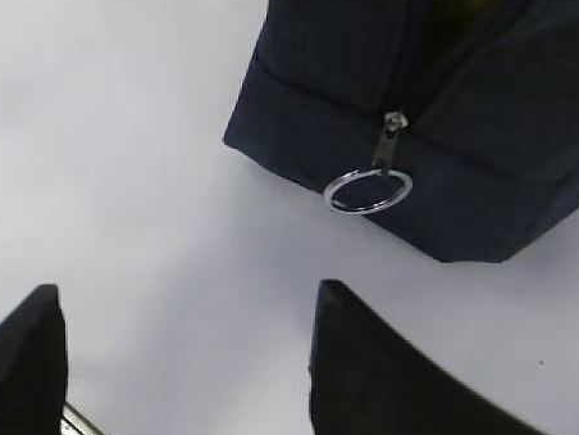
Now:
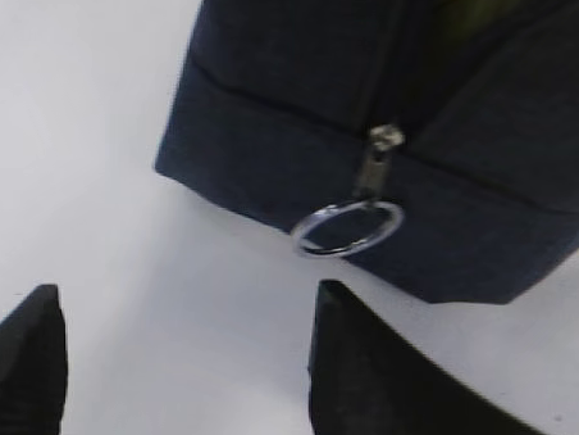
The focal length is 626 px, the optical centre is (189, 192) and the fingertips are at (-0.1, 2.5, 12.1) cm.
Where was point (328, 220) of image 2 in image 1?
[352, 182]
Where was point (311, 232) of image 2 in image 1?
[339, 192]
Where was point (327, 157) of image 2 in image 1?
[353, 134]
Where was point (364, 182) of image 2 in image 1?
[379, 154]
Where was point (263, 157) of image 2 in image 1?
[305, 132]
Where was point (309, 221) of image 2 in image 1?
[337, 182]
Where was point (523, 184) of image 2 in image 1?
[495, 160]
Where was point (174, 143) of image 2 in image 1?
[240, 121]
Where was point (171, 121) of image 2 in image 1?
[238, 103]
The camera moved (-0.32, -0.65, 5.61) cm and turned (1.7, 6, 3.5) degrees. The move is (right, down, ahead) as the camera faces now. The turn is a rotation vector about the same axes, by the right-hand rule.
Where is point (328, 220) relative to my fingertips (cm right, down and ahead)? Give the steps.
Match in image 1: (352, 182)
Lens distortion: small
Corrected for the turn = (352, 182) rotated by (-1.7, -6, -3.5) degrees = (283, 193)
Disparity in x = 283 - 328 = -45 px
Pixels from centre = 283 - 189 = 94 px
Depth = (focal length * move right - pixels from centre * move ahead) / disparity = (626 * (-0.32) - 94 * 5.61) / (-45) = (-200.32 - 527.34) / (-45) = -727.66 / (-45) = 16.2 cm
Right of the camera = (x - centre x) * depth / focal length = (328 - 189) * 16.2 / 626 = 3.6 cm
Down from the camera = (y - centre y) * depth / focal length = (220 - 192) * 16.2 / 626 = 0.7 cm
From the fingertips = (right, down, depth) - fingertips = (3.6, 0.7, 16.2) - (-0.1, 2.5, 12.1) = (3.7, -1.8, 4.1) cm
Between the fingers? no
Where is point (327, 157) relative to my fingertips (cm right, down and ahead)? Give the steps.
Match in image 1: (353, 134)
Lens distortion: small
Corrected for the turn = (353, 134) rotated by (-1.7, -6, -3.5) degrees = (281, 146)
Disparity in x = 281 - 327 = -46 px
Pixels from centre = 281 - 189 = 92 px
Depth = (focal length * move right - pixels from centre * move ahead) / disparity = (626 * (-0.32) - 92 * 5.61) / (-46) = (-200.32 - 516.12) / (-46) = -716.44 / (-46) = 15.6 cm
Right of the camera = (x - centre x) * depth / focal length = (327 - 189) * 15.6 / 626 = 3.4 cm
Down from the camera = (y - centre y) * depth / focal length = (157 - 192) * 15.6 / 626 = -0.9 cm
From the fingertips = (right, down, depth) - fingertips = (3.4, -0.9, 15.6) - (-0.1, 2.5, 12.1) = (3.5, -3.4, 3.5) cm
Between the fingers? no
